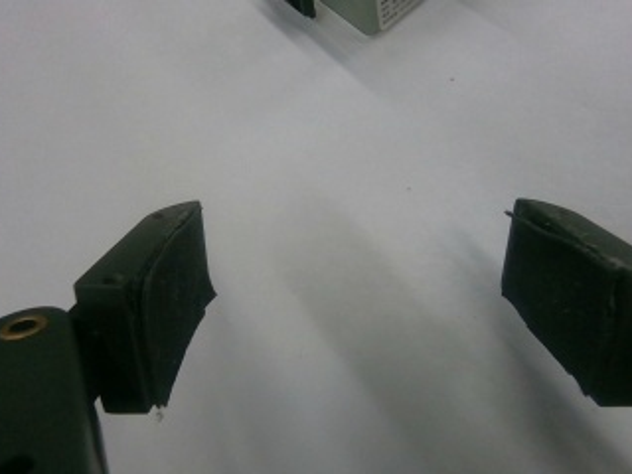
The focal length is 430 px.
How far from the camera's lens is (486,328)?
0.364ft

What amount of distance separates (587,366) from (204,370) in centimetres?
9.3

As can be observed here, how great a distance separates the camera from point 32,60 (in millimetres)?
203

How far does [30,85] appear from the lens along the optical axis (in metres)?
0.196

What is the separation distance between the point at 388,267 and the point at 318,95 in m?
0.069

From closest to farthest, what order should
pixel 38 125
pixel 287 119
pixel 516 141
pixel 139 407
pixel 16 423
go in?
pixel 16 423, pixel 139 407, pixel 516 141, pixel 287 119, pixel 38 125

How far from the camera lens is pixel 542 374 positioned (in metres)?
0.104

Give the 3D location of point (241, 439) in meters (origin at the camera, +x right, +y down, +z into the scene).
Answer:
(-0.019, 0.053, 0.112)

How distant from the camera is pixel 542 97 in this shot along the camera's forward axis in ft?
0.433

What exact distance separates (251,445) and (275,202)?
7.1 cm

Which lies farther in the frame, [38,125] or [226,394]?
[38,125]

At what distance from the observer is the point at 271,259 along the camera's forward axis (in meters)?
0.133

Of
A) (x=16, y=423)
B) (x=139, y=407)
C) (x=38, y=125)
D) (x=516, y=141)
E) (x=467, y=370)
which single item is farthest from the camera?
(x=38, y=125)

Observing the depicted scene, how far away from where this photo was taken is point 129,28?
192 mm

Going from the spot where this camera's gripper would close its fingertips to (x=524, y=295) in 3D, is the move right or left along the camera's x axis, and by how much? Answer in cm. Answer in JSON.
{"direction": "right", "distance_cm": 3.3}

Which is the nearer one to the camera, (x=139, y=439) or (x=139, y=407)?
(x=139, y=407)

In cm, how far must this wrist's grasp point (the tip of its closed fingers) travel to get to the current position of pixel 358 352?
2.5

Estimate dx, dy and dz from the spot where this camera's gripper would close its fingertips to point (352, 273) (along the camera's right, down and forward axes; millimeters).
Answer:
(-1, 4, 13)

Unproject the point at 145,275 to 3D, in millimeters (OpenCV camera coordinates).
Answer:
(-28, 6, 72)

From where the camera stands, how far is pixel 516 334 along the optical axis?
109mm

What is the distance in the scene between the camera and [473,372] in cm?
10.8

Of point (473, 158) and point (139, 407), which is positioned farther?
point (473, 158)

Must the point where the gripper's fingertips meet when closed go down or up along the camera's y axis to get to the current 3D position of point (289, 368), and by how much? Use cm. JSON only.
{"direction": "down", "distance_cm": 3.0}

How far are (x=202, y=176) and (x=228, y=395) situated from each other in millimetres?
73

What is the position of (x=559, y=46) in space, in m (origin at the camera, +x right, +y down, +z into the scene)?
(0.080, -0.062, 0.137)

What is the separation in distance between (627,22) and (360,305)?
124 mm

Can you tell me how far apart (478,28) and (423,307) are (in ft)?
0.330
